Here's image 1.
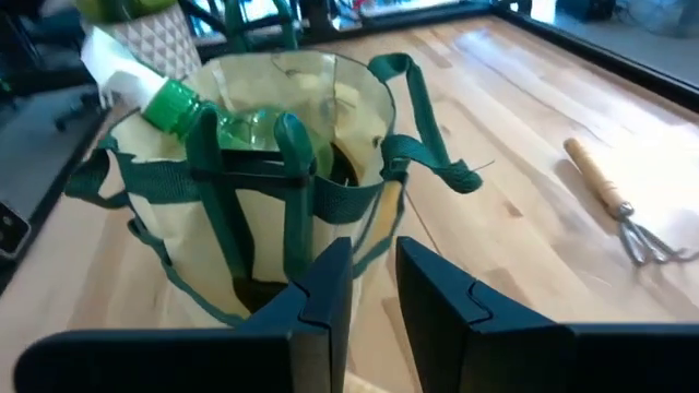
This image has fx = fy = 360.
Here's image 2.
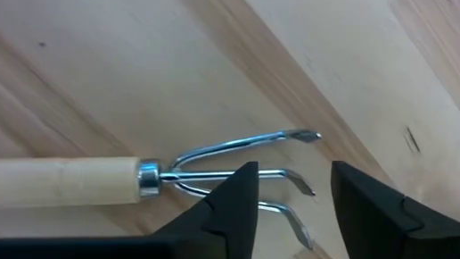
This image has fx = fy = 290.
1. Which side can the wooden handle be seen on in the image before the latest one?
Right.
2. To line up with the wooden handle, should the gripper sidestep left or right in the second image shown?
Left.
